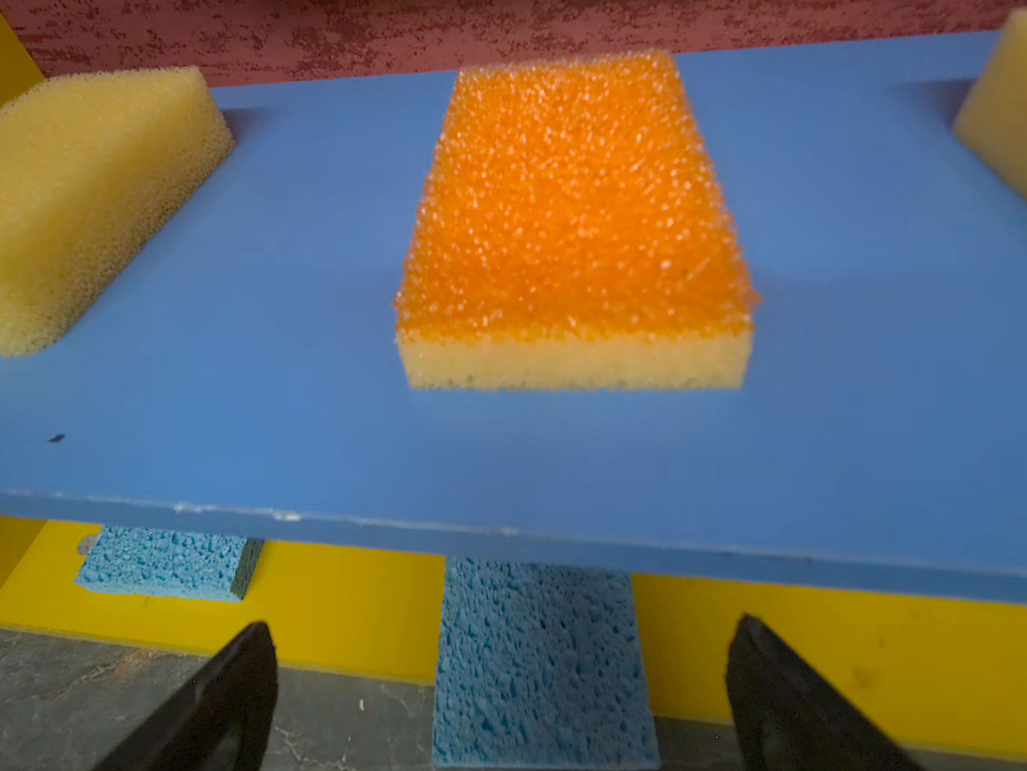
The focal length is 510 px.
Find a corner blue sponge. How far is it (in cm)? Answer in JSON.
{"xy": [164, 559], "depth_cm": 22.3}
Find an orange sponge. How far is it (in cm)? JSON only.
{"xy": [568, 200], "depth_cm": 11.4}
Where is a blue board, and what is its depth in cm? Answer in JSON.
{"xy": [250, 436], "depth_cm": 10.9}
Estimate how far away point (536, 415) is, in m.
0.105
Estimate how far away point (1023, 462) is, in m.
0.087
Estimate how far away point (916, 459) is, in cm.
9.0
